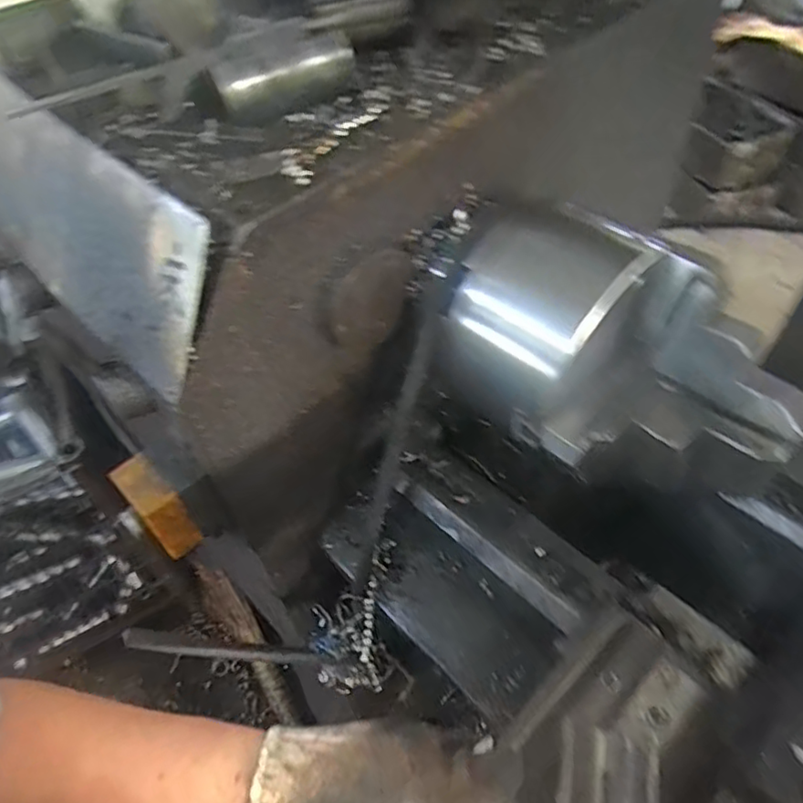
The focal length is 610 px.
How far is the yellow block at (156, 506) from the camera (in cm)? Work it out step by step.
Edge pixels: (124, 462), (190, 552)
Actual size ≈ 10.5 cm
Size in pixels = √((190 − 124)² + (552 − 462)²) = 112 px
Depth = focal length × actual size / size in pixels = 610 × 10.5 / 112 = 57.2 cm
